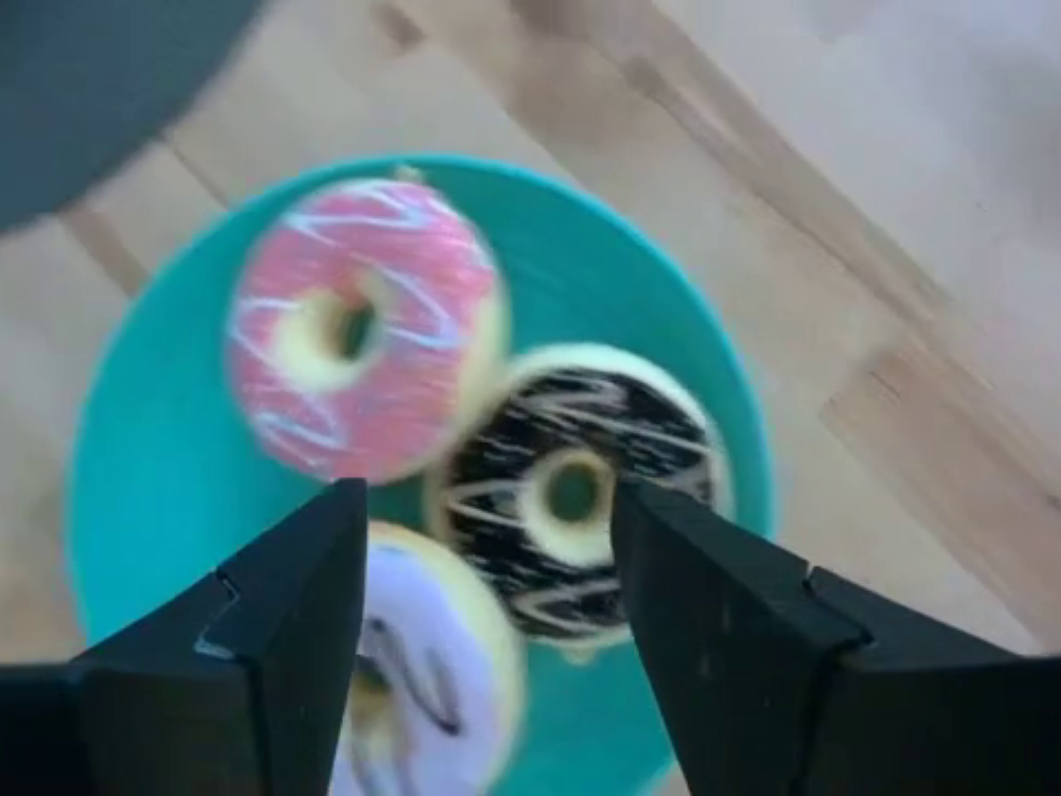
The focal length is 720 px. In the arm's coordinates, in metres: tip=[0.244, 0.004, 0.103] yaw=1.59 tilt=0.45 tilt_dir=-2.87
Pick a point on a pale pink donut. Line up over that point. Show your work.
Pale pink donut: pixel (423, 666)
Spot straight below the gripper: (512, 489)
Offset right in the picture ≈ -0.021 m
Offset up in the picture ≈ -0.041 m
Picture right, in the arm's axes = (cos(yaw), sin(yaw)) = (cos(1.59), sin(1.59)) = (-0.019, 1.000)
Picture up, in the arm's axes = (-sin(yaw), cos(yaw)) = (-1.000, -0.019)
Move = offset right · picture right + offset up · picture up = -0.021 · (-0.019, 1.000) + (-0.041) · (-1.000, -0.019) = (0.041, -0.020) m
New position = tip + move = (0.244, 0.004) + (0.041, -0.020) = (0.285, -0.016) m
Length of the move = √(0.041² + (-0.020)²) = 0.046 m
Lined up before the move (within 0.02 m)? 0.046 ≥ 0.02, so no
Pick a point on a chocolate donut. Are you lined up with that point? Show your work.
Chocolate donut: pixel (578, 498)
Spot straight below the gripper: (512, 489)
Offset right in the picture ≈ 0.017 m
Offset up in the picture ≈ -0.002 m
Picture right, in the arm's axes = (cos(yaw), sin(yaw)) = (cos(1.59), sin(1.59)) = (-0.019, 1.000)
Picture up, in the arm's axes = (-sin(yaw), cos(yaw)) = (-1.000, -0.019)
Move = offset right · picture right + offset up · picture up = 0.017 · (-0.019, 1.000) + (-0.002) · (-1.000, -0.019) = (0.002, 0.017) m
New position = tip + move = (0.244, 0.004) + (0.002, 0.017) = (0.246, 0.021) m
Length of the move = √(0.002² + 0.017²) = 0.017 m
Lined up (within 0.02 m)? 0.017 < 0.02, so yes
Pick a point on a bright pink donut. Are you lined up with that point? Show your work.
Bright pink donut: pixel (363, 330)
Spot straight below the gripper: (512, 489)
Offset right in the picture ≈ -0.040 m
Offset up in the picture ≈ 0.043 m
Picture right, in the arm's axes = (cos(yaw), sin(yaw)) = (cos(1.59), sin(1.59)) = (-0.019, 1.000)
Picture up, in the arm's axes = (-sin(yaw), cos(yaw)) = (-1.000, -0.019)
Move = offset right · picture right + offset up · picture up = -0.040 · (-0.019, 1.000) + 0.043 · (-1.000, -0.019) = (-0.042, -0.041) m
New position = tip + move = (0.244, 0.004) + (-0.042, -0.041) = (0.202, -0.037) m
Length of the move = √((-0.042)² + (-0.041)²) = 0.059 m
Lined up (within 0.02 m)? 0.059 ≥ 0.02, so no
